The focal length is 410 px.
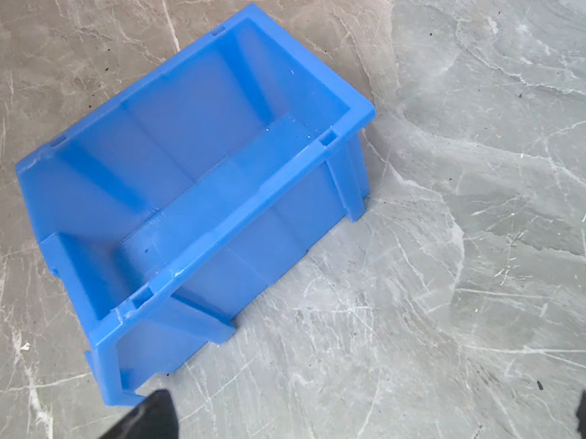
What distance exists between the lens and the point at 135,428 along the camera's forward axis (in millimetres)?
93

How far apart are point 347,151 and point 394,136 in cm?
12.1

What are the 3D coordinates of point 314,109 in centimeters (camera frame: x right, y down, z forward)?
(2.0, -8.7, 33.8)

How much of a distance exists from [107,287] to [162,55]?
27.6 cm

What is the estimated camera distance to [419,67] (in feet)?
1.29

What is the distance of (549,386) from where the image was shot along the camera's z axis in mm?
257

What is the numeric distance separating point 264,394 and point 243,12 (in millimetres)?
277

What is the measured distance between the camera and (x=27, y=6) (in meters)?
0.64

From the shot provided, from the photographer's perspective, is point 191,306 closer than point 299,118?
Yes

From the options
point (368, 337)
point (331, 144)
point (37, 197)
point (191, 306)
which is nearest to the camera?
point (331, 144)

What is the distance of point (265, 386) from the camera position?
323 millimetres

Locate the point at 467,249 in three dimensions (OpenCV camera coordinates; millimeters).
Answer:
(141, 23, 309)

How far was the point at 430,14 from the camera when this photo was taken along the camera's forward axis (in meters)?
0.42

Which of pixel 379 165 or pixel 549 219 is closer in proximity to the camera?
pixel 549 219

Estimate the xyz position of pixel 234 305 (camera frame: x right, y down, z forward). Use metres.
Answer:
(-0.040, 0.060, 0.333)

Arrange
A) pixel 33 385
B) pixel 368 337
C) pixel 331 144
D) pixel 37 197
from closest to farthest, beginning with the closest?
pixel 331 144, pixel 368 337, pixel 37 197, pixel 33 385

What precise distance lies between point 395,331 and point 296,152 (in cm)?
18.4

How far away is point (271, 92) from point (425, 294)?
0.23m

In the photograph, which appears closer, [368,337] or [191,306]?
[191,306]

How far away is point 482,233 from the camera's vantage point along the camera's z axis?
1.014 feet

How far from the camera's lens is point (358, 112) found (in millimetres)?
256

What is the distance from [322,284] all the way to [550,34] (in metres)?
0.33

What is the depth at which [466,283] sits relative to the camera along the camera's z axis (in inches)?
11.79
